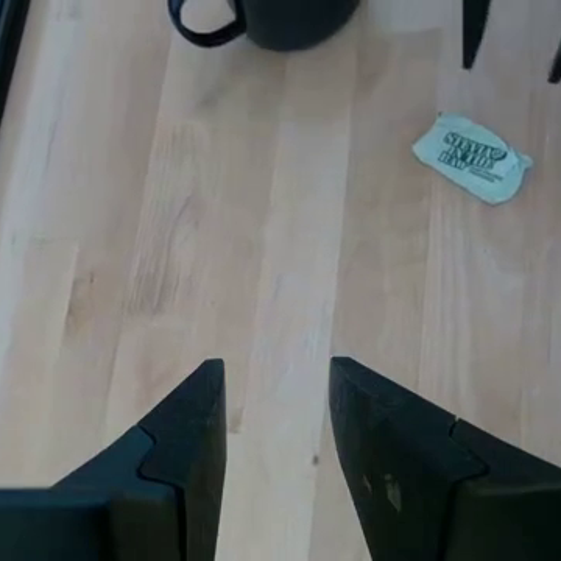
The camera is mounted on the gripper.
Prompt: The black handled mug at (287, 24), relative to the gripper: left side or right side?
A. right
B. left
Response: A.

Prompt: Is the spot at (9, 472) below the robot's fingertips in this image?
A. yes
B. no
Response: A.

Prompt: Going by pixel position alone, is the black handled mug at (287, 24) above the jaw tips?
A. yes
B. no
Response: A.

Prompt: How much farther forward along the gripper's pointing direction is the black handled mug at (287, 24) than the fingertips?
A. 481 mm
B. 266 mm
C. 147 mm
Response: B.

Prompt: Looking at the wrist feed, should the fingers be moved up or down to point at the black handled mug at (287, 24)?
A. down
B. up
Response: B.

